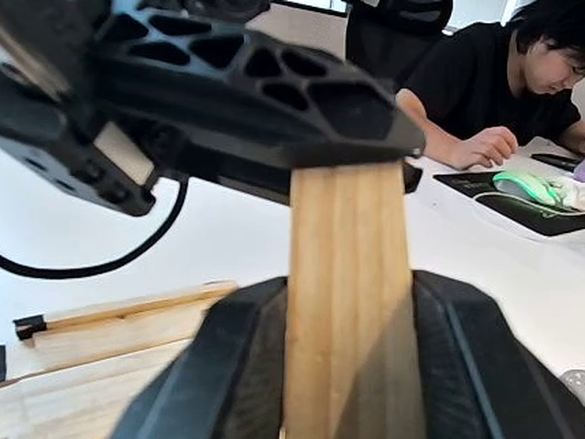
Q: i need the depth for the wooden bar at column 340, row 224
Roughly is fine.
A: I'd estimate 4 inches.
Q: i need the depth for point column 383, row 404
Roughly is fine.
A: I'd estimate 3 inches.
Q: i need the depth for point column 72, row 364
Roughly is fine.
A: I'd estimate 10 inches.
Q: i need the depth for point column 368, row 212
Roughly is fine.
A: I'd estimate 4 inches.
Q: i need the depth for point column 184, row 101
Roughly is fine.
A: I'd estimate 4 inches.
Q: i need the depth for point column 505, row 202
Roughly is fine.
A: I'd estimate 27 inches.
